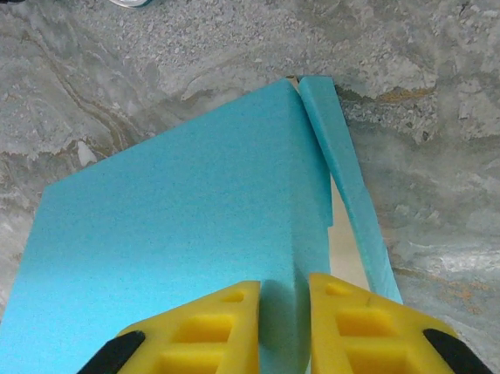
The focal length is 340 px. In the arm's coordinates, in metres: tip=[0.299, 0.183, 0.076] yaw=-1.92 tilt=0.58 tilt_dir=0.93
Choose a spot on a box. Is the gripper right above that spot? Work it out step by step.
Box: pixel (174, 217)
Where the gripper would land: (284, 294)
Error right in the image ≈ -0.054 m
Error up in the image ≈ 0.007 m
Image right, in the arm's axes = (cos(yaw), sin(yaw)) = (cos(-1.92), sin(-1.92)) = (-0.342, -0.940)
Image up, in the arm's axes = (-sin(yaw), cos(yaw)) = (0.940, -0.342)
Move = error right × image right + error up × image up = -0.054 × (-0.342, -0.940) + 0.007 × (0.940, -0.342) = (0.025, 0.048) m
New position = tip + move = (0.299, 0.183) + (0.025, 0.048) = (0.324, 0.231) m
Length of the move = √(0.025² + 0.048²) = 0.054 m
Lined up (within 0.02 m)? 0.054 ≥ 0.02, so no
